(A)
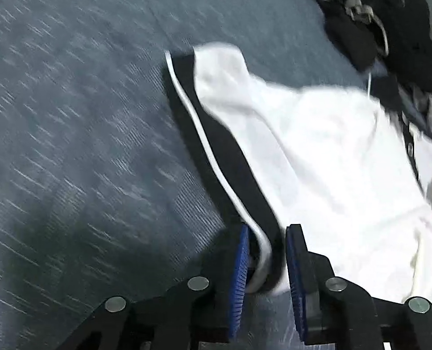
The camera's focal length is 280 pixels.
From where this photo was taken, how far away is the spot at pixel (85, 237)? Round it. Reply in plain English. Looking through the camera, the spot at pixel (85, 237) is about 0.11 m away.
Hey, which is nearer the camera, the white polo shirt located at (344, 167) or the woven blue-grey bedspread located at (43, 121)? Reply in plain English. For the white polo shirt located at (344, 167) versus the woven blue-grey bedspread located at (43, 121), closer to the camera is the woven blue-grey bedspread.
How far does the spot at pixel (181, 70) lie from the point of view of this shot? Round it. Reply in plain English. The spot at pixel (181, 70) has a depth from the camera of 0.15 m.
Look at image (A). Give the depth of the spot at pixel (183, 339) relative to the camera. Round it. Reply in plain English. From where the picture was taken, the spot at pixel (183, 339) is about 0.06 m away.
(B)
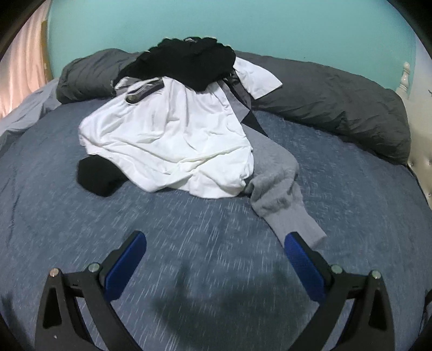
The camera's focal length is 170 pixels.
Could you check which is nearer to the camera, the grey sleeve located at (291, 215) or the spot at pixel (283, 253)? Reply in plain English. Of the spot at pixel (283, 253) and the grey sleeve located at (291, 215), the one nearer the lens is the spot at pixel (283, 253).
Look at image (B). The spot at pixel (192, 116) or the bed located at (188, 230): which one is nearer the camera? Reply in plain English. Checking the spot at pixel (192, 116) against the bed located at (188, 230), the one with less depth is the bed located at (188, 230).
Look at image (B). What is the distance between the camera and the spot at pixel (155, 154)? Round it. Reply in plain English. The spot at pixel (155, 154) has a depth from the camera of 0.29 m.
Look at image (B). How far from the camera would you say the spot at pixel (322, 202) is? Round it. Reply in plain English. The spot at pixel (322, 202) appears at a camera distance of 0.26 m.
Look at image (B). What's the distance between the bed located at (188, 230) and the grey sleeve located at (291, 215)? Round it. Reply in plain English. The distance separating the bed located at (188, 230) and the grey sleeve located at (291, 215) is roughly 0.15 m.
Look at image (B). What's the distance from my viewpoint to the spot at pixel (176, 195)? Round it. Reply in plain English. The camera sees the spot at pixel (176, 195) at a depth of 0.25 m.
